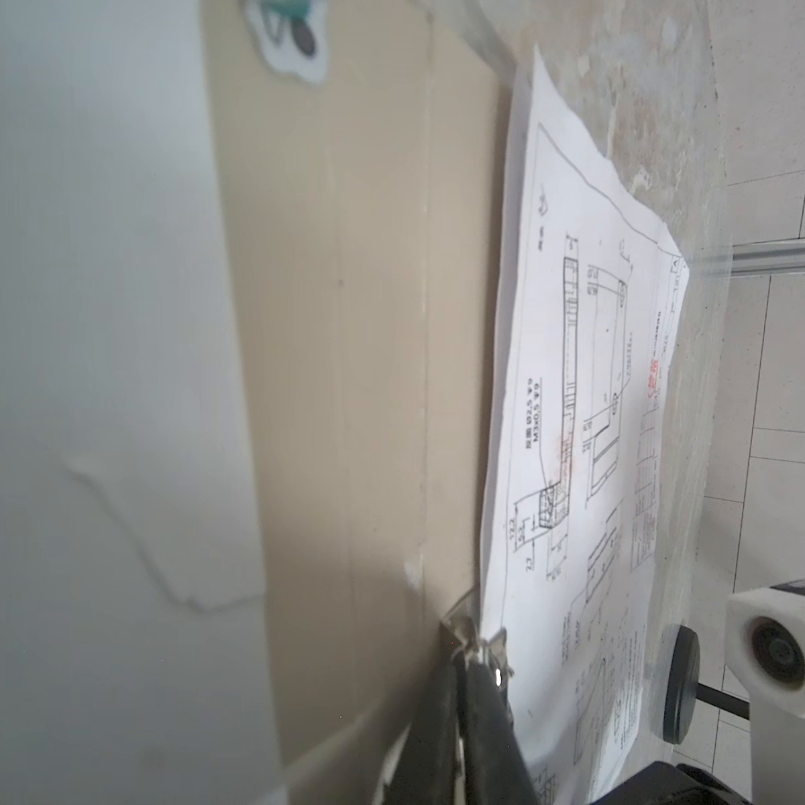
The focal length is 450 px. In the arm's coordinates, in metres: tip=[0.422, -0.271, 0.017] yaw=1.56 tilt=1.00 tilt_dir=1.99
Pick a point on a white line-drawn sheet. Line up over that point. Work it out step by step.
White line-drawn sheet: at (596, 272)
Going straight down, the gripper lands at: (426, 673)
Gap right in the picture ≈ 0.077 m
Gap up in the picture ≈ 0.092 m
Picture right, in the arm's axes = (cos(yaw), sin(yaw)) = (cos(1.56), sin(1.56)) = (0.011, 1.000)
Picture up, in the arm's axes = (-sin(yaw), cos(yaw)) = (-1.000, 0.011)
Move = gap right × picture right + gap up × picture up = 0.077 × (0.011, 1.000) + 0.092 × (-1.000, 0.011) = (-0.091, 0.078) m
Goal = tip + move = (0.422, -0.271) + (-0.091, 0.078) = (0.331, -0.193) m
Distance to move = √((-0.091)² + 0.078²) = 0.120 m
Lined up before the move (within 0.02 m)? 0.120 ≥ 0.02, so no
